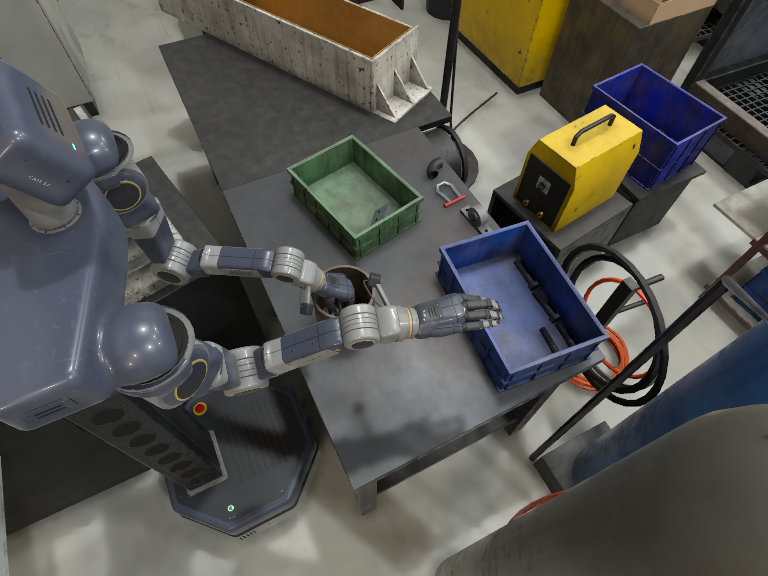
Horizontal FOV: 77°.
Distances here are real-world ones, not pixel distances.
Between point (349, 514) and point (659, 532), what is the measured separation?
5.295ft

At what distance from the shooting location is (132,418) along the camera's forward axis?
1039 millimetres

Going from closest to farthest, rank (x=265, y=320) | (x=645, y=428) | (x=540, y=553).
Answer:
(x=540, y=553)
(x=645, y=428)
(x=265, y=320)

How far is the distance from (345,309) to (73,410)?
42.2 cm

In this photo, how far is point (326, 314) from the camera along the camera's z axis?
1.18 meters

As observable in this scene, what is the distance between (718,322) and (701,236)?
51.9 cm

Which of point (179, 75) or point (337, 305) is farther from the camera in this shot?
point (179, 75)

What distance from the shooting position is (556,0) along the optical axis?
263.1 centimetres

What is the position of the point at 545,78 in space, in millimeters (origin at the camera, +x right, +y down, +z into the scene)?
(1011, -1312, 3014)

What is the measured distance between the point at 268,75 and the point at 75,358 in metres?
1.69

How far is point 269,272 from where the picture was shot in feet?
3.54

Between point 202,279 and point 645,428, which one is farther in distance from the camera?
point 202,279

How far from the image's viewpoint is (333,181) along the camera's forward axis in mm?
1635

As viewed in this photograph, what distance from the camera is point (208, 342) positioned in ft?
2.62

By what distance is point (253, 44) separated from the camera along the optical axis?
6.499 ft

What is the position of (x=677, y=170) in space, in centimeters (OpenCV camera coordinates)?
(133.5, -53.5, 219.0)

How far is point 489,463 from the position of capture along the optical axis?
186.9 cm

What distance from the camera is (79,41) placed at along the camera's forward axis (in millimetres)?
3388

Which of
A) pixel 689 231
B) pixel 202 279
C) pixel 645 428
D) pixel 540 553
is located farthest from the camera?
pixel 689 231

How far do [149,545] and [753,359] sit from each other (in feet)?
6.19

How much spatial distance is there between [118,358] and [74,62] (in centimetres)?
284.2

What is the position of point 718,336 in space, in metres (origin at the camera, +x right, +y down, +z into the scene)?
(1.517, 0.220, 2.184)

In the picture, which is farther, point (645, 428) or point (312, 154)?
point (312, 154)
